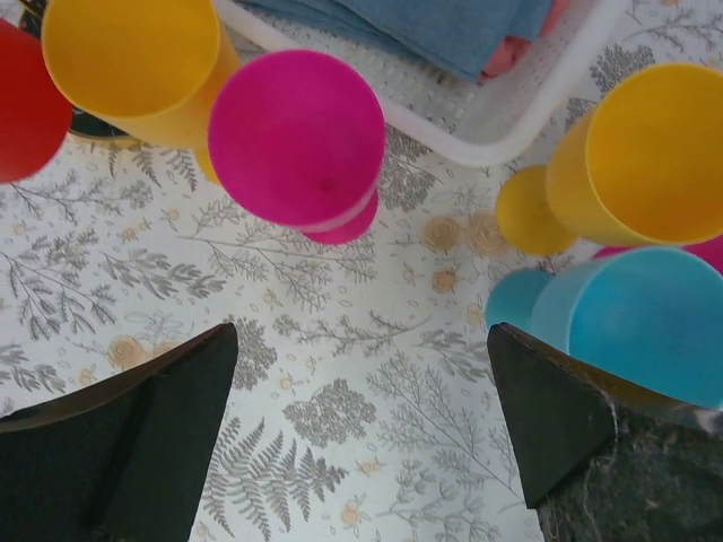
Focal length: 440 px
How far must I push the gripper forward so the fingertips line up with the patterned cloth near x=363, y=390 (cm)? About 8.1 centimetres along the axis.
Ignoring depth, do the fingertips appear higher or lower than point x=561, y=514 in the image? The fingertips are higher in the image.
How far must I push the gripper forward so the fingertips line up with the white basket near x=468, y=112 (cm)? About 25.3 centimetres along the axis.
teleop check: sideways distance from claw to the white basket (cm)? About 8.4 centimetres to the right, I think.
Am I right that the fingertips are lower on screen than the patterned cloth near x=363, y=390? No.
